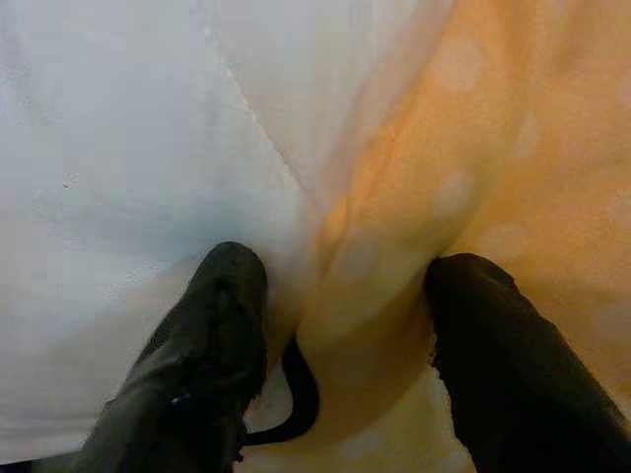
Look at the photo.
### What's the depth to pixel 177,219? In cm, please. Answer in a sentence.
The range from the camera to pixel 177,219 is 9.2cm.

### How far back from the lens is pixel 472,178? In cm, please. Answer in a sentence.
As far as I can tell, pixel 472,178 is 8.5cm from the camera.

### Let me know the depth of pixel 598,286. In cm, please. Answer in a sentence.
From the viewpoint of this photo, pixel 598,286 is 9.2cm away.

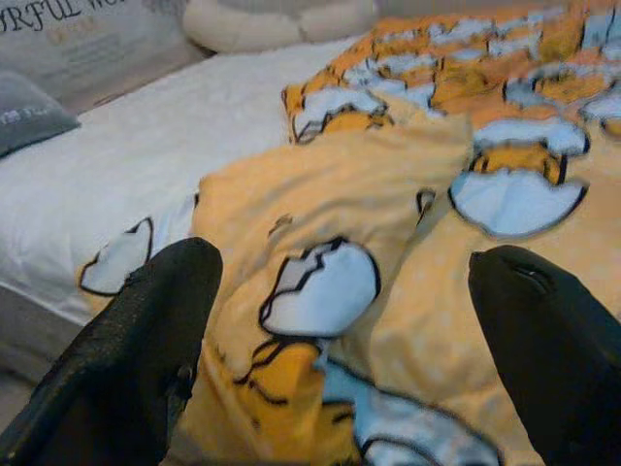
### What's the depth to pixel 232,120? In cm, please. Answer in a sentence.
The range from the camera to pixel 232,120 is 82.1cm.

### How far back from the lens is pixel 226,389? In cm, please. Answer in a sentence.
As far as I can tell, pixel 226,389 is 35.5cm from the camera.

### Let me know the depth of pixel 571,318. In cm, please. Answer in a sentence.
From the viewpoint of this photo, pixel 571,318 is 6.7cm away.

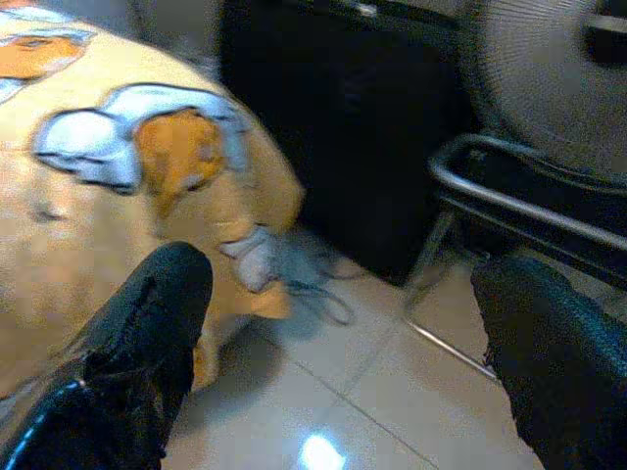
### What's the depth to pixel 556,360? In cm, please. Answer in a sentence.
The range from the camera to pixel 556,360 is 7.1cm.

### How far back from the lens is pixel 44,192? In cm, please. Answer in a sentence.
As far as I can tell, pixel 44,192 is 39.3cm from the camera.

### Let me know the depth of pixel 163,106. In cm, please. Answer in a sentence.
From the viewpoint of this photo, pixel 163,106 is 48.0cm away.

